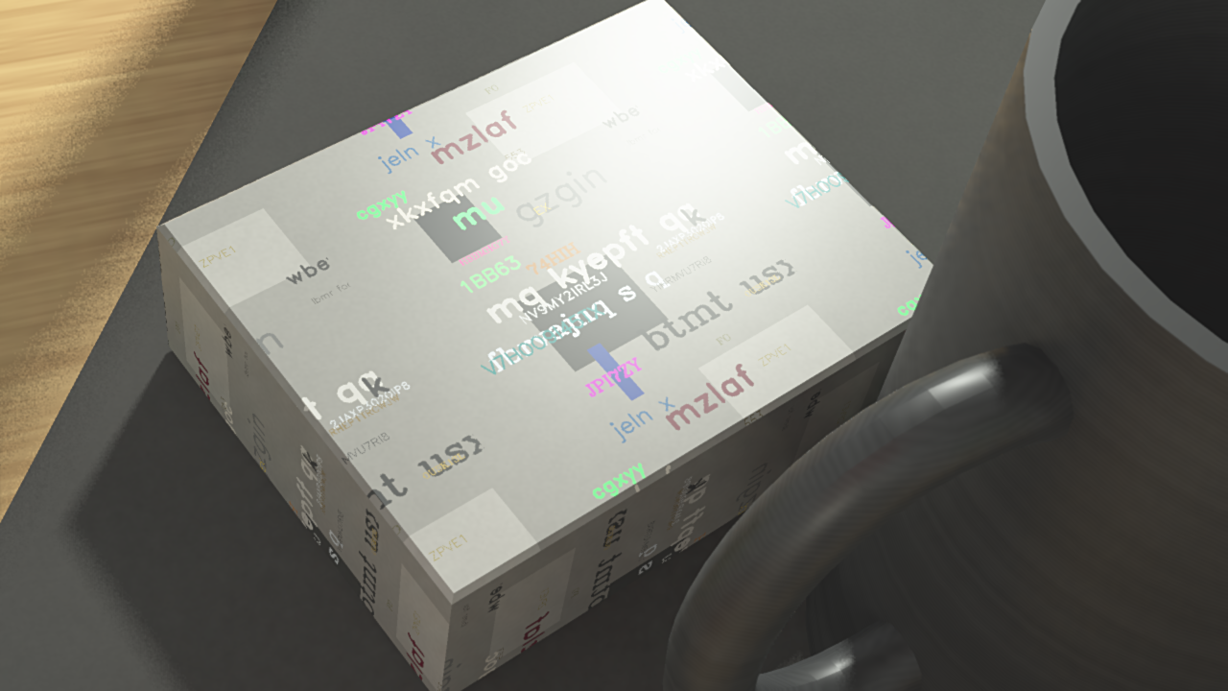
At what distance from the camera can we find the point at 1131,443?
0.180 metres

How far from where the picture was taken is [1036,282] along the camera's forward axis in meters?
0.183

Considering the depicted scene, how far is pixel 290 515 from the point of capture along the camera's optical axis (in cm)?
26.4

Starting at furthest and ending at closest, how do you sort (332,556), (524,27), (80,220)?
1. (524,27)
2. (80,220)
3. (332,556)

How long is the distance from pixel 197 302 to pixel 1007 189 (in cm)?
11.7

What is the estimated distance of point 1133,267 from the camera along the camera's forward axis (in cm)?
17.3

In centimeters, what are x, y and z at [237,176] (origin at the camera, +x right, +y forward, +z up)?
(-5.8, 29.8, 2.6)

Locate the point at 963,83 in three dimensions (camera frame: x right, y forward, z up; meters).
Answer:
(0.060, 0.330, 0.045)

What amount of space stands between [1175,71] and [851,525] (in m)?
0.078

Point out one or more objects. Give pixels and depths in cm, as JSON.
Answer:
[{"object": "box", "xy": [539, 330], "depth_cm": 25.2}]

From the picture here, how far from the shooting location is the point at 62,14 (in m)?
0.325

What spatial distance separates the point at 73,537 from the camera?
10.14 inches

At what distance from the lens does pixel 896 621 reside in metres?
0.230

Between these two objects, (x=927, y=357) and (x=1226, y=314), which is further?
(x=1226, y=314)

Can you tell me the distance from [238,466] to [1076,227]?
13.5 centimetres

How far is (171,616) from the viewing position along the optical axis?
9.95 inches

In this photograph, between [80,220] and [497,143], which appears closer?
[497,143]

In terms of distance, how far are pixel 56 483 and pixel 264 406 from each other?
3.3 cm
